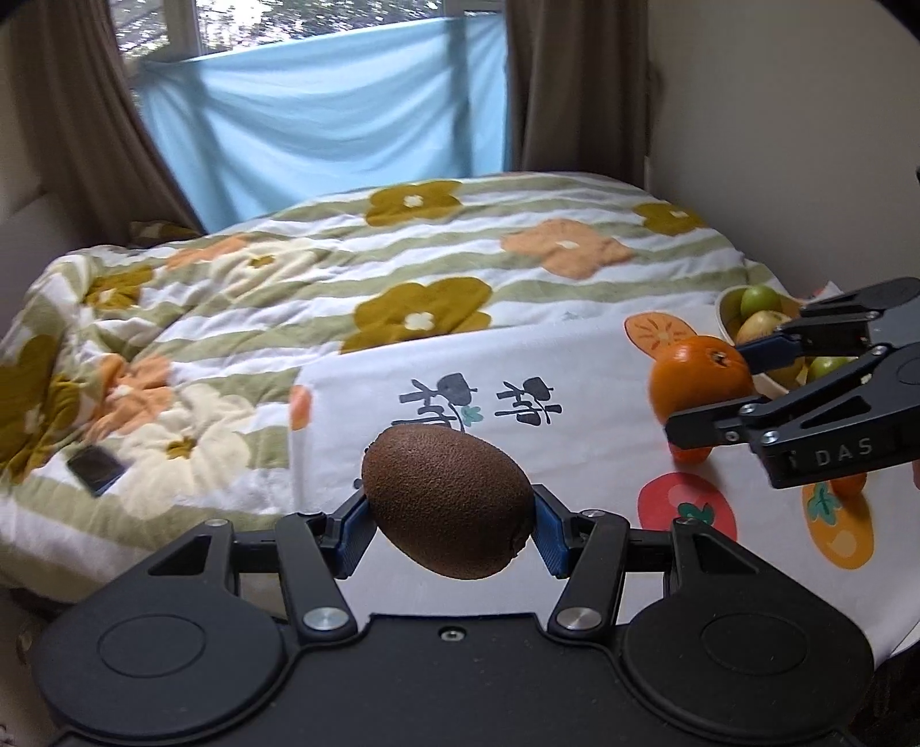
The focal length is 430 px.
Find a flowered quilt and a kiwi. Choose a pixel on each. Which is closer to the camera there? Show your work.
Flowered quilt: at (345, 276), depth ≈ 87.8 cm
Kiwi: at (450, 501), depth ≈ 12.2 cm
Compare the depths: 12.2 < 87.8
Closer to the camera: kiwi
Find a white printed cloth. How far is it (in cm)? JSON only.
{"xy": [575, 368], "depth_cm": 36.3}
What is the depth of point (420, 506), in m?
0.123
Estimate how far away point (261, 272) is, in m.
0.887
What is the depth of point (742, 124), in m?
0.824
